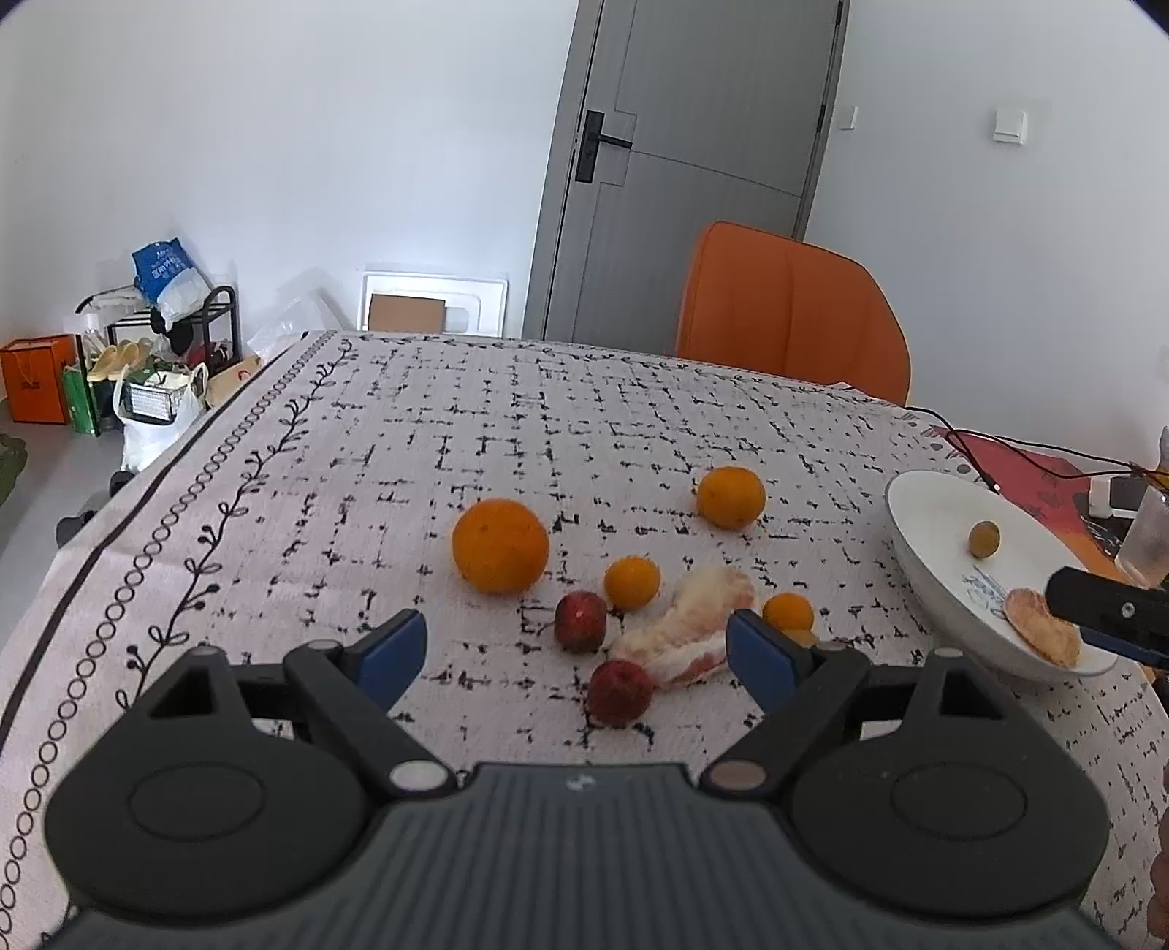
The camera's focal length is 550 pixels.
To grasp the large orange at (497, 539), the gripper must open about 0.041 metres.
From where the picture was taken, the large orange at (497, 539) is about 0.220 metres away.
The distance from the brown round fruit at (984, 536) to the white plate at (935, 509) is 0.044 metres.
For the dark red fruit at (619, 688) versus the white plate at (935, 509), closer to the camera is the dark red fruit.
